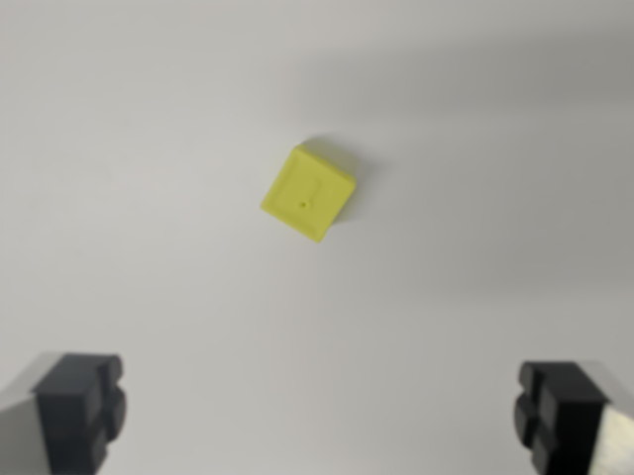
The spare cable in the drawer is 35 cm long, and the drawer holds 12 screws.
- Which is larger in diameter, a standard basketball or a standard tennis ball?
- A standard basketball is larger in diameter than a tennis ball.
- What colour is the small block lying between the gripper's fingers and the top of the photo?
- Yellow
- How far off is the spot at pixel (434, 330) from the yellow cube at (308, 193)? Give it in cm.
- 17.8 cm
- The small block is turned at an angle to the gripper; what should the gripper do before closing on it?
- Rotate to line up with its sides
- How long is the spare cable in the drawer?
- 35 cm
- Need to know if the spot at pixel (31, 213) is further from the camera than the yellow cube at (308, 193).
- yes
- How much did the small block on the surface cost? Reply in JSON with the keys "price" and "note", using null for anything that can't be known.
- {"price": null, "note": "The price can't be told from the photo."}
